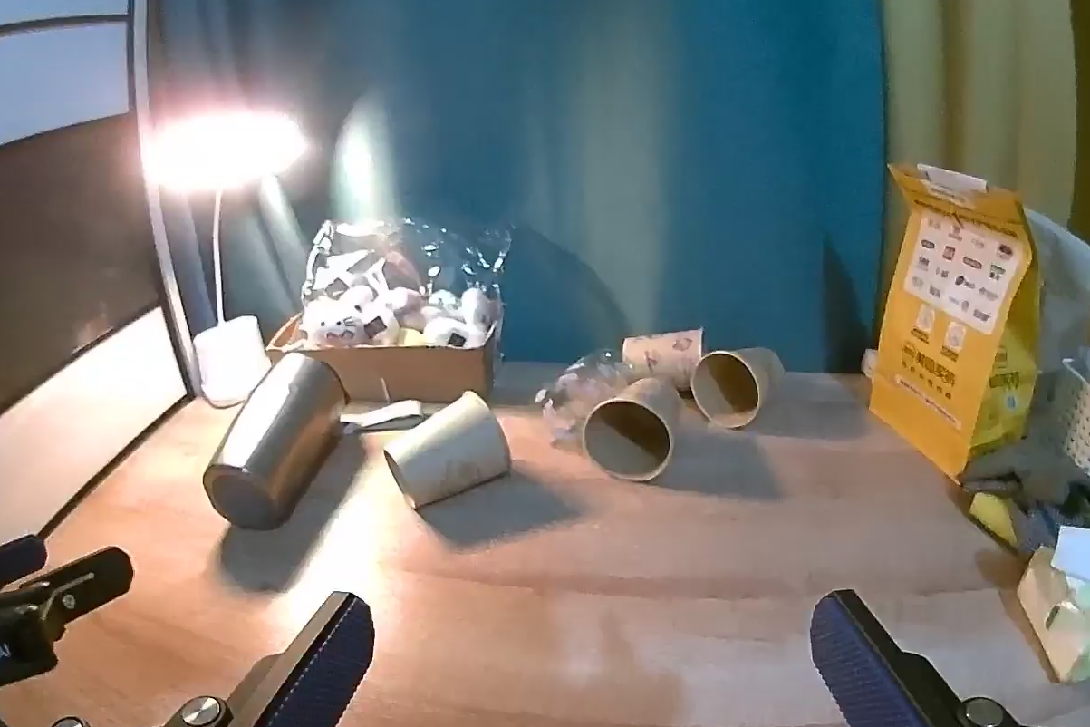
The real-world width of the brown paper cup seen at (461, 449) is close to 0.063 m.
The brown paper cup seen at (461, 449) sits 0.415 m from the camera.
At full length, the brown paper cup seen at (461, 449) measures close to 0.091 m.
